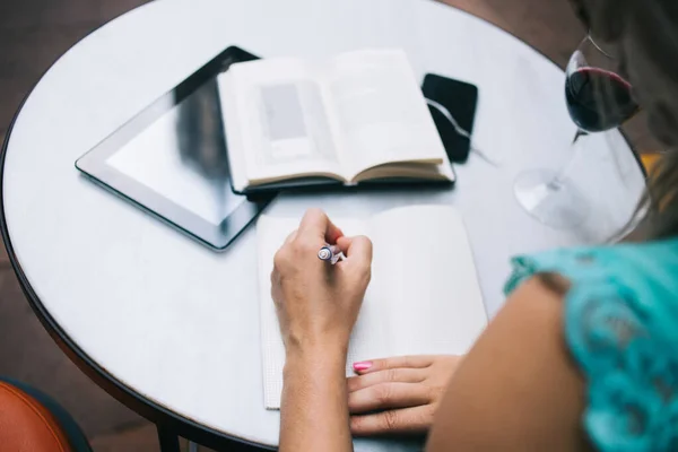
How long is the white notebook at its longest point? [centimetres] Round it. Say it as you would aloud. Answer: Twenty-four centimetres
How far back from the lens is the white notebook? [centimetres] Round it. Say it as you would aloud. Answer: One hundred four centimetres
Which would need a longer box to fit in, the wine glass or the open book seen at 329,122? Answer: The open book
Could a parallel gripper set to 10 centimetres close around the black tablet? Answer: No
